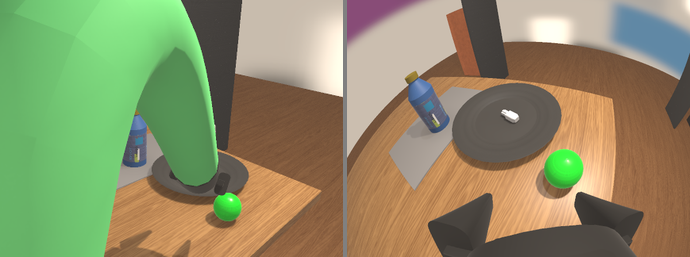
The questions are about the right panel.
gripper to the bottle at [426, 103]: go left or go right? left
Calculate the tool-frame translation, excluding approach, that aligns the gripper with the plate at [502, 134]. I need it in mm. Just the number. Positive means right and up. (-46, 26)
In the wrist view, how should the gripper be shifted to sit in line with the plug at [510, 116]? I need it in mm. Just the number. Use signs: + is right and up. (-31, 62)
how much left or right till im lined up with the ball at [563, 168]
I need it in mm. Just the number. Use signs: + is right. 42
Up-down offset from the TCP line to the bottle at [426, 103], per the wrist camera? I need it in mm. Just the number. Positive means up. 94
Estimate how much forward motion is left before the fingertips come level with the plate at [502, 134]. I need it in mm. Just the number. 182
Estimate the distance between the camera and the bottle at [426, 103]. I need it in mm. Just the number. 240
